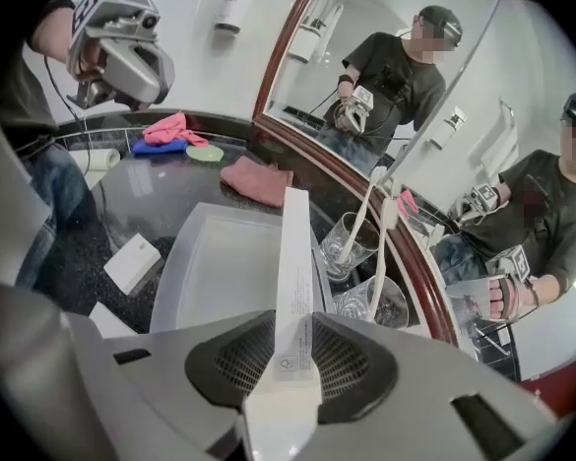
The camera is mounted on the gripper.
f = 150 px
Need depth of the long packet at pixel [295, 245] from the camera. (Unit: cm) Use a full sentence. The distance between the lens and the long packet at pixel [295, 245] is 13.5 cm.
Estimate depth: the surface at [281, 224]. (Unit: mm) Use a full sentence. Along the camera's viewing axis, the surface at [281, 224] is 236 mm out.
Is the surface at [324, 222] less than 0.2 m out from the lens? No
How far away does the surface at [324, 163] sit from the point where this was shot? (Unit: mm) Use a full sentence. From the lens, the surface at [324, 163] is about 299 mm away.
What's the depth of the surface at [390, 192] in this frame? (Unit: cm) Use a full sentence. From the viewpoint of this photo, the surface at [390, 192] is 24.0 cm away.
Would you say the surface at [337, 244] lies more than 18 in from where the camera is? No
